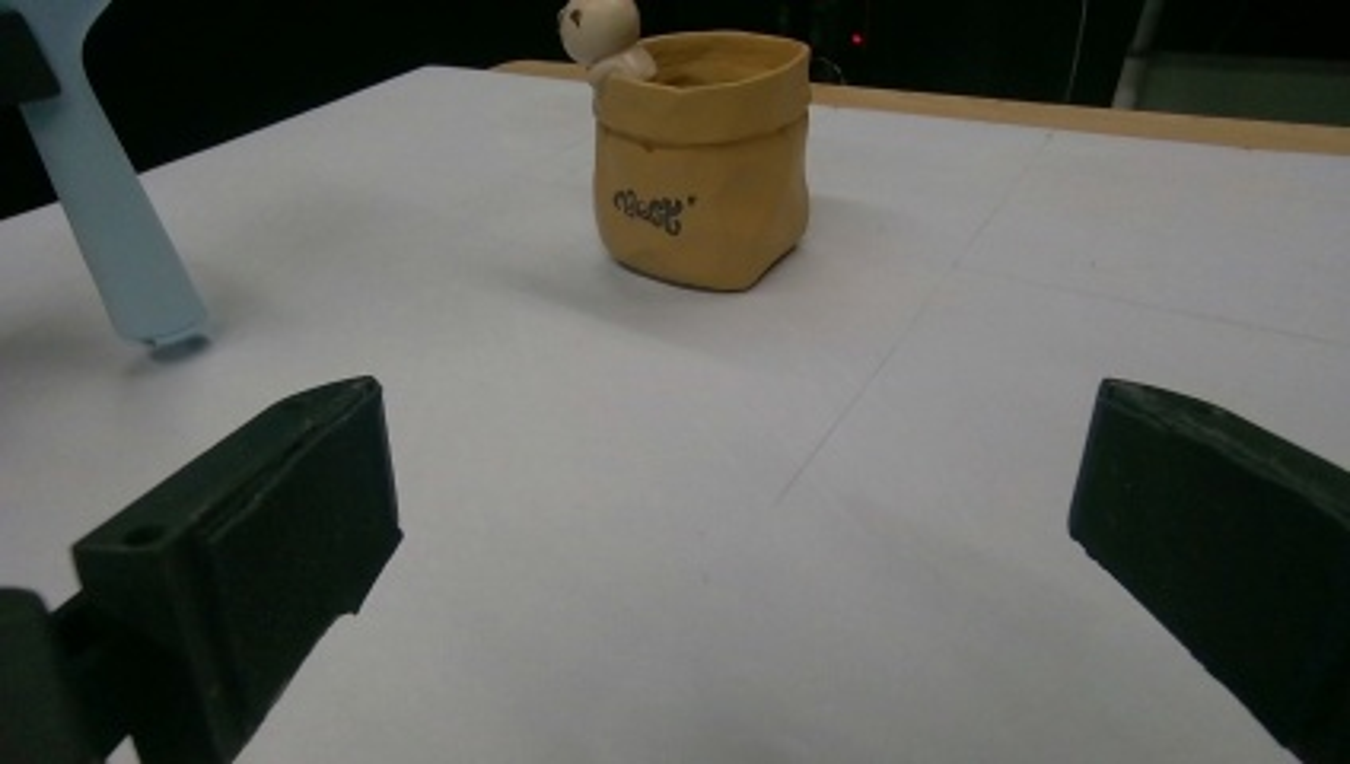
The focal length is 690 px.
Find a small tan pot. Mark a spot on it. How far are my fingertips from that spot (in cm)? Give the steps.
Where the fingertips would meet: pixel (728, 422), depth ≈ 11.2 cm
Small tan pot: pixel (702, 157), depth ≈ 22.8 cm
Forward = object depth - fingertip depth = 22.8 - 11.2 = 11.6 cm
Right of the fingertips ≈ 0.0 cm
Down from the fingertips ≈ -8.0 cm
Total distance = sqrt(forward^2 + right^2 + down^2) = sqrt(11.6^2 + 0.0^2 + (-8.0)^2) = 14.1 cm
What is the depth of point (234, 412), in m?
0.238
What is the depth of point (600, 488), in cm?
19.1
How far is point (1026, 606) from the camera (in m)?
0.149
